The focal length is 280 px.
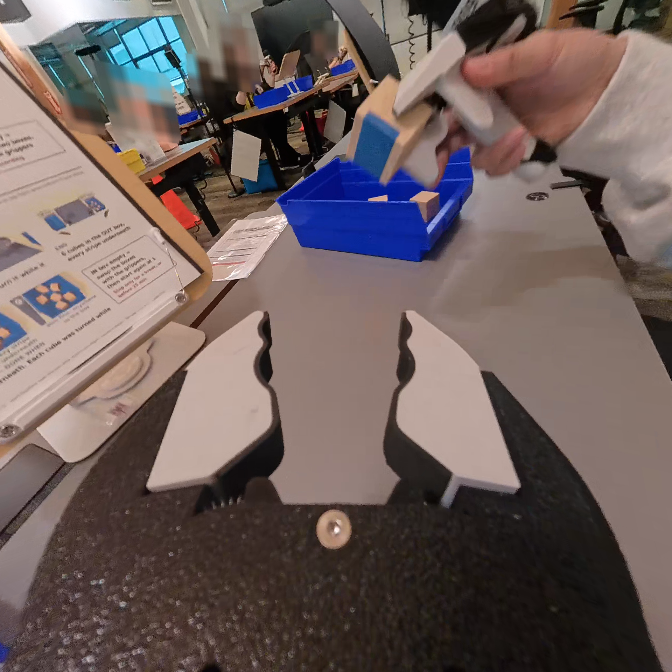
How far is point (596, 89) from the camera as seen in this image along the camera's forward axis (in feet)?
0.68

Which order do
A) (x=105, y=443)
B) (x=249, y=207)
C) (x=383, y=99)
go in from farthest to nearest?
1. (x=249, y=207)
2. (x=105, y=443)
3. (x=383, y=99)

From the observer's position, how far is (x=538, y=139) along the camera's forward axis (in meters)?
0.23

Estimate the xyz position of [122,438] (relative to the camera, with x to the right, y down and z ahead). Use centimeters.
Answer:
(-5.2, 2.5, 6.8)

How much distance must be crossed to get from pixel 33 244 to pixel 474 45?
0.41 metres

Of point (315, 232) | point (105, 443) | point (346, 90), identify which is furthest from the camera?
point (346, 90)

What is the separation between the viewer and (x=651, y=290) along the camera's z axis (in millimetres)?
1000

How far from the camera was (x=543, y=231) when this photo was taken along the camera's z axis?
43.3 centimetres

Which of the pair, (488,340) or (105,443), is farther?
(105,443)

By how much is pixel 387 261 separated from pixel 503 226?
7.78 inches

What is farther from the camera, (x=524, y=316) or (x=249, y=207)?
(x=249, y=207)

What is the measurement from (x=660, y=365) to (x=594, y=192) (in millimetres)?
505

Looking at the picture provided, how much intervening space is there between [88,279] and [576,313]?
540 mm

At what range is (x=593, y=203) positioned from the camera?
587mm

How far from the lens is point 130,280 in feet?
1.08

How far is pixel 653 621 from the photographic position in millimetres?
161

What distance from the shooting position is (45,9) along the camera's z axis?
4405 millimetres

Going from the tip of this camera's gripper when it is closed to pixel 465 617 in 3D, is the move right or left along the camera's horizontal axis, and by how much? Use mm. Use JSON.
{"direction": "right", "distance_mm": 19}

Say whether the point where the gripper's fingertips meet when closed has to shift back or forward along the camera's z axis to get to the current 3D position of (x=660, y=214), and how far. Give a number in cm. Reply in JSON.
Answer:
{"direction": "forward", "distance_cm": 9.7}

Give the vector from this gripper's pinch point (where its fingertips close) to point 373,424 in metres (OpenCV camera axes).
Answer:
(0.038, 0.100, 0.141)

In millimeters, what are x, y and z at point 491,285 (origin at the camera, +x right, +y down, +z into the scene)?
(210, -68, 381)

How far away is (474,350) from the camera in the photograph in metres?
0.32

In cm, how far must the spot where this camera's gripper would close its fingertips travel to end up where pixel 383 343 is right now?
22.1

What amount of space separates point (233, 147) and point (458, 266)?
11.404ft

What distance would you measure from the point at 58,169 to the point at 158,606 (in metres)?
0.43

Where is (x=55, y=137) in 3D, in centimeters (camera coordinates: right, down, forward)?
(-30.1, -21.3, 30.3)

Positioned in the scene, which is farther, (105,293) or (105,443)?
(105,443)
